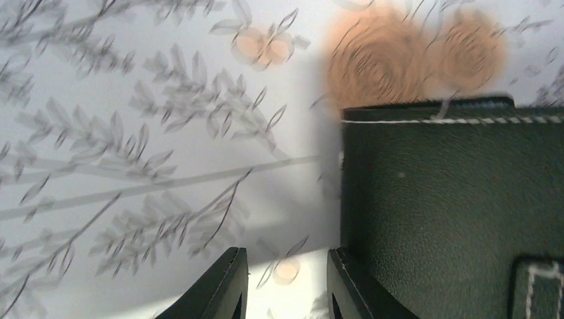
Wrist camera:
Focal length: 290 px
depth to the spot at pixel <88, 147>:
8.2 cm
additional distance the spot at pixel <546, 39> beyond the spot at pixel <118, 175>:
3.7 cm
the spot at pixel <247, 162> distance from viewpoint:
9.5 cm
distance from camera to the spot at pixel <78, 147>:
8.1 cm
point-to-point distance the spot at pixel <118, 175>–the spot at pixel <88, 147>:
1.1 cm
